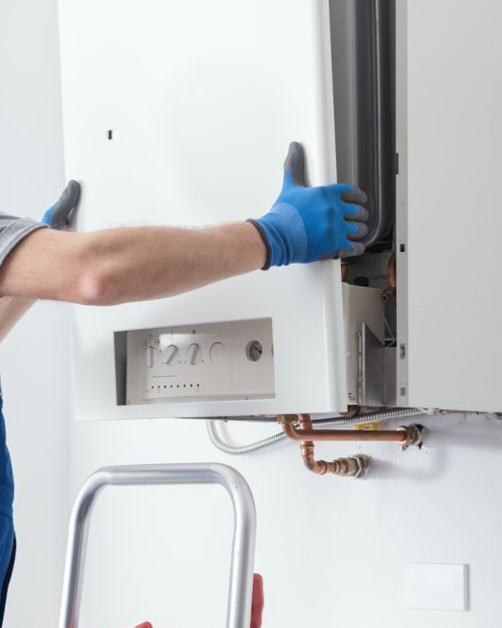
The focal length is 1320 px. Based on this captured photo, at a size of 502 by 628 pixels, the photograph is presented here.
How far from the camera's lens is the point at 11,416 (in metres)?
2.80

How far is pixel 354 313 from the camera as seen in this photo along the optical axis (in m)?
1.90

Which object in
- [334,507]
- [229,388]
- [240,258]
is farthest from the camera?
[334,507]

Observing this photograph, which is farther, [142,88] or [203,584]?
[203,584]

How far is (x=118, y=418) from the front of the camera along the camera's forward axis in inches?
81.9

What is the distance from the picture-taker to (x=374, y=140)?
1959 millimetres

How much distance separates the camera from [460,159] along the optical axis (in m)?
1.98

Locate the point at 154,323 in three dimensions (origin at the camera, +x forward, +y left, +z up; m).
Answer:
(2.00, 0.15, -0.01)

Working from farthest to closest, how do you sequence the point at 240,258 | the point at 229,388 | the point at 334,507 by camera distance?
the point at 334,507
the point at 229,388
the point at 240,258

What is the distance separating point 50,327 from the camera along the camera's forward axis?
2.91 metres

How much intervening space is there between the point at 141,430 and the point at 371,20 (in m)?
1.15

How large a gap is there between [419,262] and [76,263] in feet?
1.84

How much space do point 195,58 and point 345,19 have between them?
0.23 meters

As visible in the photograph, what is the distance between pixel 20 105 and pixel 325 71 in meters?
1.22

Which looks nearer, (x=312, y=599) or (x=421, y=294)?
(x=421, y=294)

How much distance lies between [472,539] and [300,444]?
0.36 m

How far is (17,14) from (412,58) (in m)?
1.22

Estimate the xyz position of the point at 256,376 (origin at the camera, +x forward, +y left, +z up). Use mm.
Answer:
(1935, -8, -91)

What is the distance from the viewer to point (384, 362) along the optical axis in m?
1.96

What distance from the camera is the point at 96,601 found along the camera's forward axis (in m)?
2.82

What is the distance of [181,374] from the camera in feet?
6.63

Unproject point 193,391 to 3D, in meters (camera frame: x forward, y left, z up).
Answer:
(2.00, 0.09, -0.12)

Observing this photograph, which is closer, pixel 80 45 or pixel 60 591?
pixel 80 45
